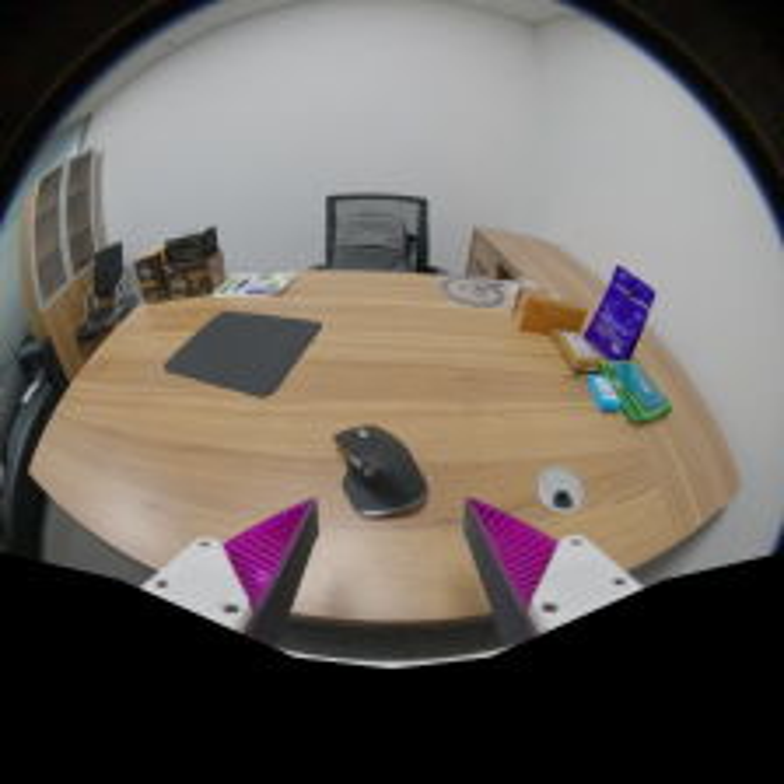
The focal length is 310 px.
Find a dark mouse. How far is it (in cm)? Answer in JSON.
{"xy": [383, 477], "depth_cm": 29.3}
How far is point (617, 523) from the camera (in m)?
0.279
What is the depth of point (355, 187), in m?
1.489
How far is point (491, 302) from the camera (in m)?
0.672
